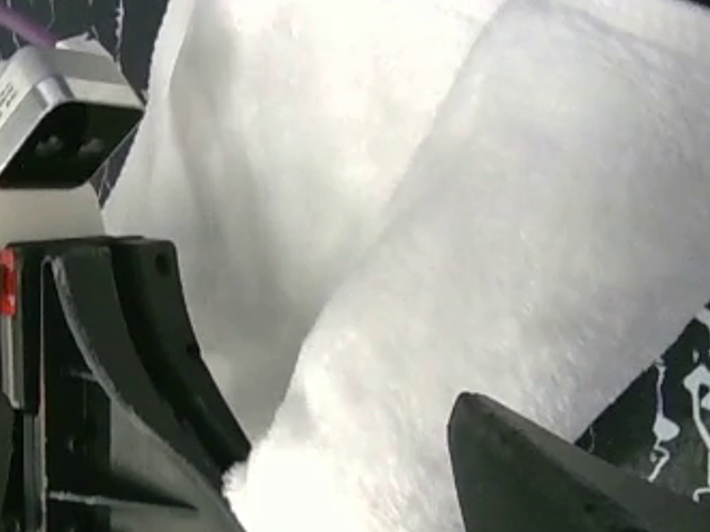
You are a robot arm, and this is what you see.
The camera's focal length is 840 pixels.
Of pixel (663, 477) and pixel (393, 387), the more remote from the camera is pixel (663, 477).
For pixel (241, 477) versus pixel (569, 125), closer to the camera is pixel (569, 125).
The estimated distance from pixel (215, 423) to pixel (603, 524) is 7.1 in.
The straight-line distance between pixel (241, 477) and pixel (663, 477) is 5.0 in.
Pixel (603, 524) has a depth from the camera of 3.6 in.
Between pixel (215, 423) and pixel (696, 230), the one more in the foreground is pixel (696, 230).
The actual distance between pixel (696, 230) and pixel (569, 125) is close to 1.4 in.
